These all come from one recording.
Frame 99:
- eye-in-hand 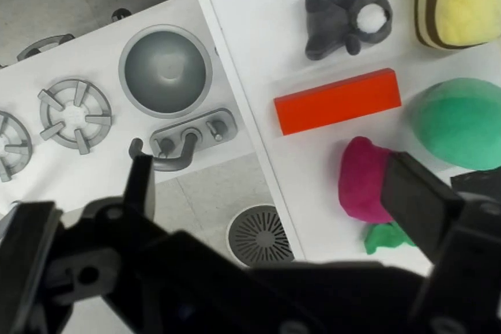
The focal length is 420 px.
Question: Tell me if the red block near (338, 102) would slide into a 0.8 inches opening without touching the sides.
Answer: No

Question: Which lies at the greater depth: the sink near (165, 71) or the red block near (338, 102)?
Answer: sink

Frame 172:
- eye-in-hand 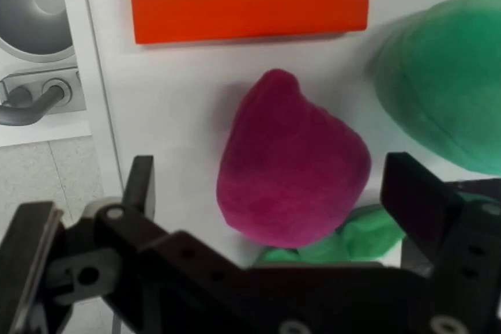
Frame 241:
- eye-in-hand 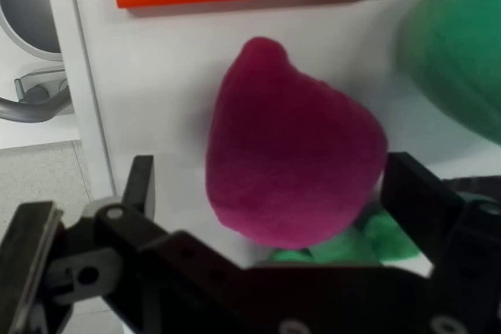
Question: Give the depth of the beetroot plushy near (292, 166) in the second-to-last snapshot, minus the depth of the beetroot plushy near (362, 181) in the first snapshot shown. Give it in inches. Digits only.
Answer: -6

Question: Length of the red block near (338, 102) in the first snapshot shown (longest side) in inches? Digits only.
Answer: 4

